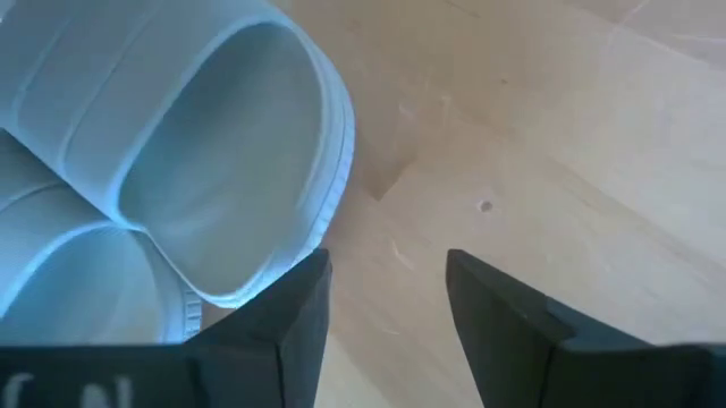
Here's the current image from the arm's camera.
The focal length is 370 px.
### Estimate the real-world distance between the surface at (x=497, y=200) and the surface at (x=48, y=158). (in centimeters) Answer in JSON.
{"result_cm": 15.8}

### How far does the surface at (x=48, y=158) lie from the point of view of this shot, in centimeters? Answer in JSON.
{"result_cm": 13.1}

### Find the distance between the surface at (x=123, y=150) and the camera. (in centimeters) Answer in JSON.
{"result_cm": 12.5}

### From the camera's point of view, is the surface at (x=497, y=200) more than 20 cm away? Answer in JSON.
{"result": false}

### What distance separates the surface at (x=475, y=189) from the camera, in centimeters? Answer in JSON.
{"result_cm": 12.5}

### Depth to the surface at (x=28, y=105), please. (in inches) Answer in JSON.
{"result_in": 5.2}

